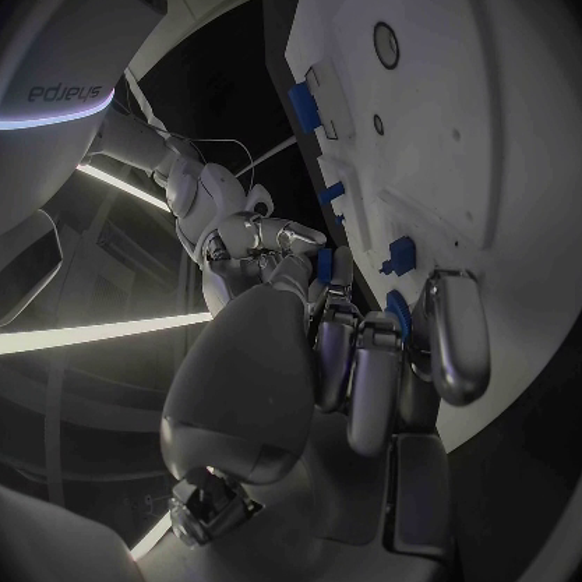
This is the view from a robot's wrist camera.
<question>Find the depth of point (341,127). I need it in millimeters.</question>
<answer>161 millimetres</answer>
<question>I wonder if point (394,279) is further away from the camera than point (392,222).</question>
<answer>Yes</answer>
<question>What's the depth to point (152,224)? I need it in millimeters.</question>
<answer>2589 millimetres</answer>
